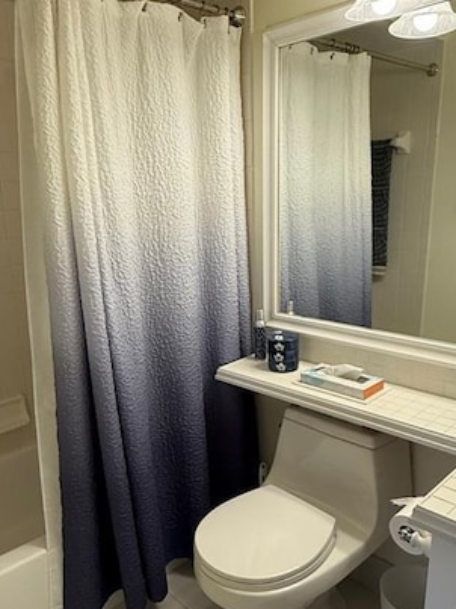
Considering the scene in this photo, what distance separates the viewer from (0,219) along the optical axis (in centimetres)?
212

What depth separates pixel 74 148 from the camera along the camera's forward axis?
139 cm

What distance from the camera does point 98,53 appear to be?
1467mm

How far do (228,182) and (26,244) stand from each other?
2.29 ft

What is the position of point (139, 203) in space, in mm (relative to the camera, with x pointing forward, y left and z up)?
(1617, 274, 300)

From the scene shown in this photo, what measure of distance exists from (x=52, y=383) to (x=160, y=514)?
2.03 ft

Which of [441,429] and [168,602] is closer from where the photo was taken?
[441,429]

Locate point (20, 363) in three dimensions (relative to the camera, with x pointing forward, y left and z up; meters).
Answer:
(2.22, 0.90, -0.26)

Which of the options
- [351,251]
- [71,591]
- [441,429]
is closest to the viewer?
[441,429]

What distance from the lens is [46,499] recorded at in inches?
60.3

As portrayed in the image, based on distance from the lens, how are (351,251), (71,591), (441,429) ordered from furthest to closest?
(351,251) → (71,591) → (441,429)

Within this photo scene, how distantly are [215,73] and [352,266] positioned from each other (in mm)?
775

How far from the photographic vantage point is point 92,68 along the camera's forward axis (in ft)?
4.81

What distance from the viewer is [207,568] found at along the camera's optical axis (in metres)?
1.35

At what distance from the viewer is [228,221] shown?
1803mm

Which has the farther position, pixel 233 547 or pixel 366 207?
pixel 366 207

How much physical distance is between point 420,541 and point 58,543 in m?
1.07

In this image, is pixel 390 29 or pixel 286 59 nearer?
pixel 390 29

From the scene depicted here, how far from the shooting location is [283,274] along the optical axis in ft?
6.32

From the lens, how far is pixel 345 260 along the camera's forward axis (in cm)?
184

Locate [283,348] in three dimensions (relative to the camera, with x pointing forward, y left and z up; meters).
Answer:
(1.73, -0.18, -0.15)

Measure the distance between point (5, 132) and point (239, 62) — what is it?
97 centimetres

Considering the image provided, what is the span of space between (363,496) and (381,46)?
133 centimetres
